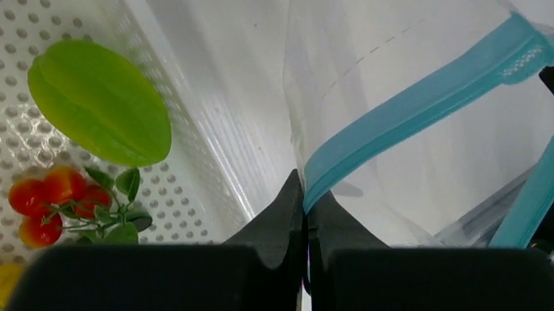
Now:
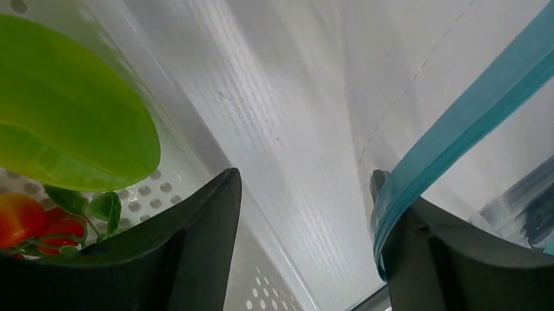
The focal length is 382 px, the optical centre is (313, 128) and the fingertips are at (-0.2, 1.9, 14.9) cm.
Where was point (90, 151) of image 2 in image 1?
[126, 132]
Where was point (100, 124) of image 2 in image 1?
[134, 115]
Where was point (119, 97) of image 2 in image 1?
[148, 98]
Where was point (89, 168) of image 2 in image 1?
[122, 147]
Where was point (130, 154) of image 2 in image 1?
[151, 140]
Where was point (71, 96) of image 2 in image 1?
[119, 93]
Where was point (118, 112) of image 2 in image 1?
[146, 108]
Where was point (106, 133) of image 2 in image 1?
[137, 121]
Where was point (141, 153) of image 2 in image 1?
[158, 141]
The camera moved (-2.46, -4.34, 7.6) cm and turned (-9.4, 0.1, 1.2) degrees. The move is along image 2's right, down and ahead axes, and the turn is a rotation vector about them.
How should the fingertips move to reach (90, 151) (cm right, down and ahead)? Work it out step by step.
Same point in image 1: (126, 132)
Lens distortion: small
With the camera's turn undone = (126, 132) rotated by (9.4, -0.1, -1.2) degrees = (123, 73)
Disparity in y = 73 − 151 = -78 px
Pixels from centre = 73 − 128 = -55 px
Depth = (focal length × move down − pixels from centre × move ahead) / disparity = (382 × (-4.34) − (-55) × 7.6) / (-78) = (-1657.88 − (-418)) / (-78) = -1239.88 / (-78) = 15.9 cm
Right of the camera = (x − centre x) × depth / focal length = (90 − 313) × 15.9 / 382 = -9.3 cm
Down from the camera = (y − centre y) × depth / focal length = (151 − 128) × 15.9 / 382 = 1.0 cm
Offset = (right, down, depth) − fingertips = (-9.3, 1.0, 15.9) − (-0.2, 1.9, 14.9) = (-9.1, -0.9, 1.0) cm
Between the fingers? no
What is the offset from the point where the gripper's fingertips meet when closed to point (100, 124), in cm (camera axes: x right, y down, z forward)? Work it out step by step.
Same point in image 1: (134, 115)
Lens distortion: small
With the camera's turn undone = (134, 115) rotated by (9.4, -0.1, -1.2) degrees = (129, 55)
Disparity in y = 55 − 124 = -69 px
Pixels from centre = 55 − 128 = -73 px
Depth = (focal length × move down − pixels from centre × move ahead) / disparity = (382 × (-4.34) − (-73) × 7.6) / (-69) = (-1657.88 − (-554.8)) / (-69) = -1103.08 / (-69) = 16.0 cm
Right of the camera = (x − centre x) × depth / focal length = (100 − 313) × 16.0 / 382 = -8.9 cm
Down from the camera = (y − centre y) × depth / focal length = (124 − 128) × 16.0 / 382 = -0.2 cm
Offset = (right, down, depth) − fingertips = (-8.9, -0.2, 16.0) − (-0.2, 1.9, 14.9) = (-8.7, -2.1, 1.1) cm
Between the fingers? no
